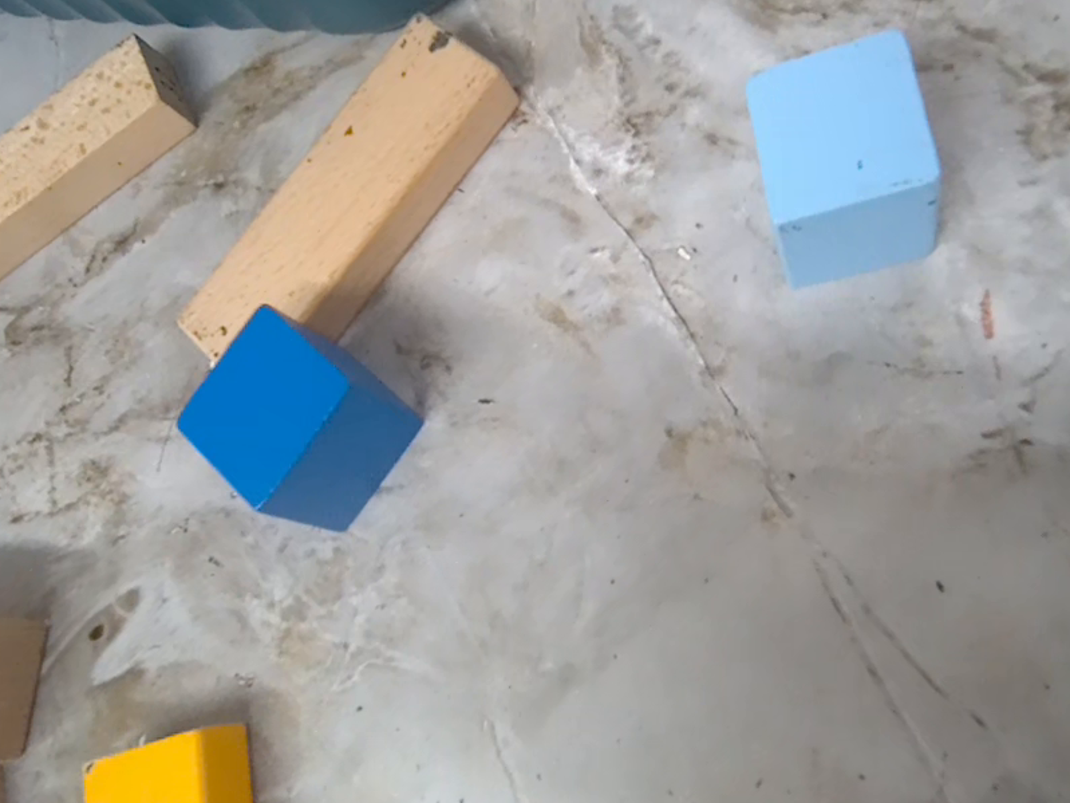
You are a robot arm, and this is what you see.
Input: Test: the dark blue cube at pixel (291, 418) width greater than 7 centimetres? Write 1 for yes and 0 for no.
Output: 0
